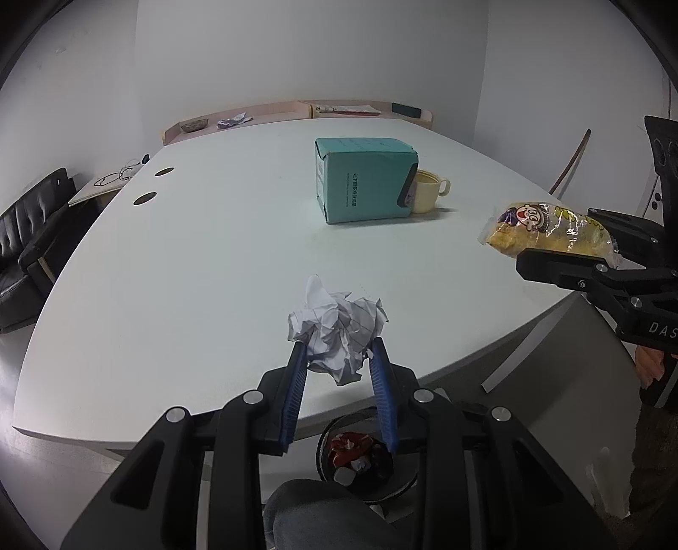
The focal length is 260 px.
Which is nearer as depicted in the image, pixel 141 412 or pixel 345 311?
pixel 345 311

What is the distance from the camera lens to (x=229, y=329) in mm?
210

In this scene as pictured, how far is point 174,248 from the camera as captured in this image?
0.968 ft

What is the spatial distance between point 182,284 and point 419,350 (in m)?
0.246

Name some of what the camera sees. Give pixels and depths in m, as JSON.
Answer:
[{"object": "round black bin", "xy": [360, 461], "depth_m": 0.665}, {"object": "paper ball", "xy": [337, 328], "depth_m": 0.110}, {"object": "white table", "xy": [212, 254], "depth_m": 0.286}, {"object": "bag", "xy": [547, 231], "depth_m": 0.105}]

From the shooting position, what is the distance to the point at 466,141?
1989 millimetres

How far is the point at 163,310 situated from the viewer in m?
0.219

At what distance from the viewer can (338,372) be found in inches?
4.15

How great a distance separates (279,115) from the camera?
51.19 inches

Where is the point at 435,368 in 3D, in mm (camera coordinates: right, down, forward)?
(76, 69, 187)

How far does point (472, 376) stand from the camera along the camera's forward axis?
3.105 feet

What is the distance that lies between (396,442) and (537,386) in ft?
4.209

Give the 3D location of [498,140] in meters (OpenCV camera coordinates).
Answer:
(1.376, -1.207, 1.700)

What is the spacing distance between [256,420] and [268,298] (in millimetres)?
174

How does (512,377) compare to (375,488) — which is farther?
(512,377)

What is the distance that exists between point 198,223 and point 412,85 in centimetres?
195.7

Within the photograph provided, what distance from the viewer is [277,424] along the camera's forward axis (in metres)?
0.070

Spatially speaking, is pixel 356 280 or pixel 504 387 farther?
pixel 504 387
